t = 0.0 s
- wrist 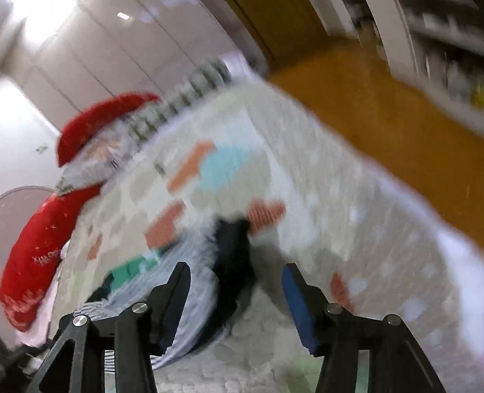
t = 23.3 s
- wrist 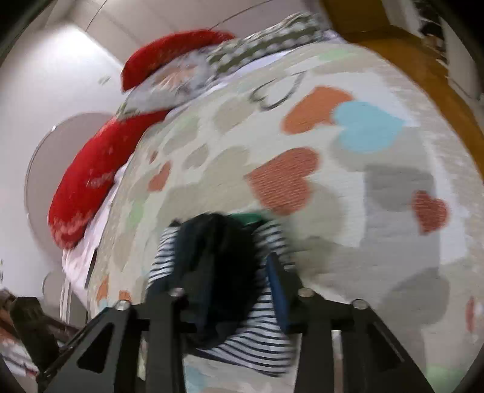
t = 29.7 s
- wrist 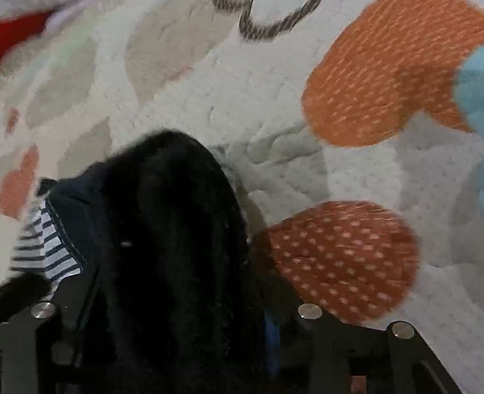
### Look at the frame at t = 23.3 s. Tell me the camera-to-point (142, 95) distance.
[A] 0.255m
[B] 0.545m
B

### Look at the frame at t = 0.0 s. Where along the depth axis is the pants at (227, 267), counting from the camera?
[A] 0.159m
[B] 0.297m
A

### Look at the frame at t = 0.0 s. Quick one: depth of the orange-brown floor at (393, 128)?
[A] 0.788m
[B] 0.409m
A

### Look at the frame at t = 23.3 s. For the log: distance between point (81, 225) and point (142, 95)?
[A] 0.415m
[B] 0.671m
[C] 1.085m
B

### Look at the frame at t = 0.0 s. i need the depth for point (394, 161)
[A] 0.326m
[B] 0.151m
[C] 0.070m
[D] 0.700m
D

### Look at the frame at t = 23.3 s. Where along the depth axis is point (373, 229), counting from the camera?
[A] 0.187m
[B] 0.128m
B

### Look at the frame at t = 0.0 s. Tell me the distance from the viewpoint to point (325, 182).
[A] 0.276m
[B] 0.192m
B

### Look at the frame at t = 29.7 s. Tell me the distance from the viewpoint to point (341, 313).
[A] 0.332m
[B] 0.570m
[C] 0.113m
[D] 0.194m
C

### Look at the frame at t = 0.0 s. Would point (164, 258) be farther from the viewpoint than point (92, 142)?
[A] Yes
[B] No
B

